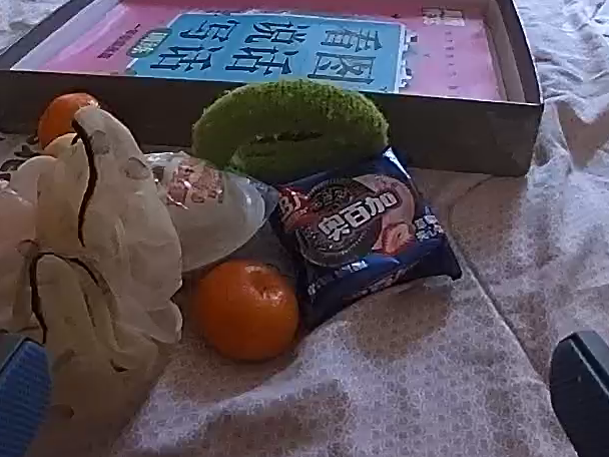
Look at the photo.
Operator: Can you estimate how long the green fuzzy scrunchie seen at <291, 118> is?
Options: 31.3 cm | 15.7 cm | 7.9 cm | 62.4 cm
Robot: 7.9 cm
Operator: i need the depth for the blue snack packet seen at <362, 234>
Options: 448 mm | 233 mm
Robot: 233 mm
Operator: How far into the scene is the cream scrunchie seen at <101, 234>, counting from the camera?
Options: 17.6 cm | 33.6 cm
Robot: 17.6 cm
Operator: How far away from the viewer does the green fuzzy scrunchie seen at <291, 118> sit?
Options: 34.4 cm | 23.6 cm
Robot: 23.6 cm
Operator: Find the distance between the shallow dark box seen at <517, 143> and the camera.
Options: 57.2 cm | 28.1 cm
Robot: 28.1 cm
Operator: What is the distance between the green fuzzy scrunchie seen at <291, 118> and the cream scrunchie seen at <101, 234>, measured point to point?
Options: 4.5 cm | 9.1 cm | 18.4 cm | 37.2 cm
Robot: 9.1 cm
